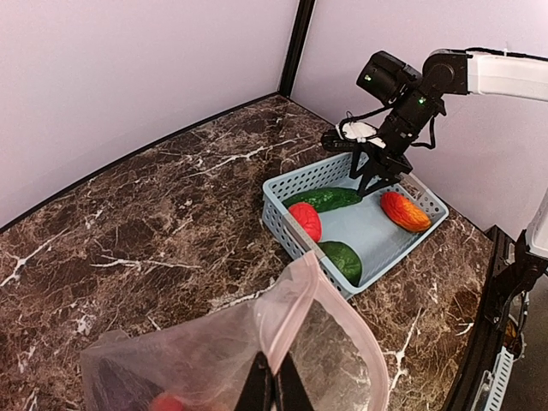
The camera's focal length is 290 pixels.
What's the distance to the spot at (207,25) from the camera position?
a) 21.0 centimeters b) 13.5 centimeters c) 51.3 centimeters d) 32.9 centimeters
c) 51.3 centimeters
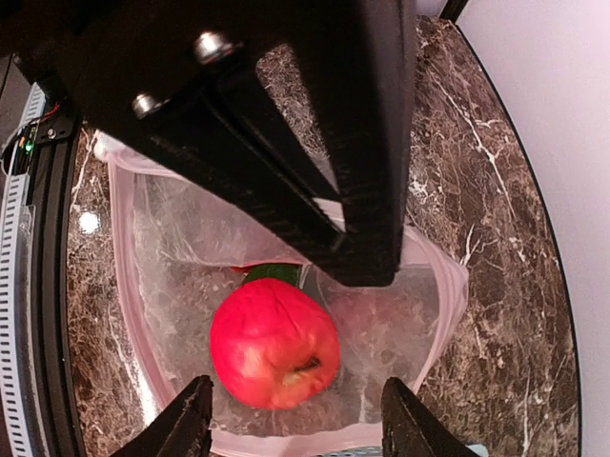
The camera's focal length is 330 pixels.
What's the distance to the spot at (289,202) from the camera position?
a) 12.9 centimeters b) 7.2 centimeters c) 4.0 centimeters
b) 7.2 centimeters
